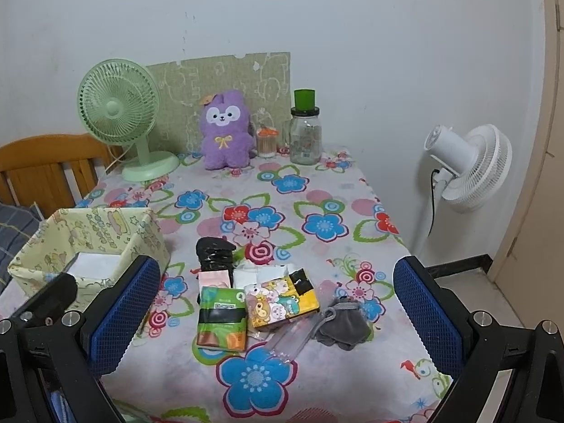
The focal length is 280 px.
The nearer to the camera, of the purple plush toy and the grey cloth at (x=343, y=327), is the grey cloth.
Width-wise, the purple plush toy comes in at 12.2 cm.
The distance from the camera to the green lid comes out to 65.4 cm.
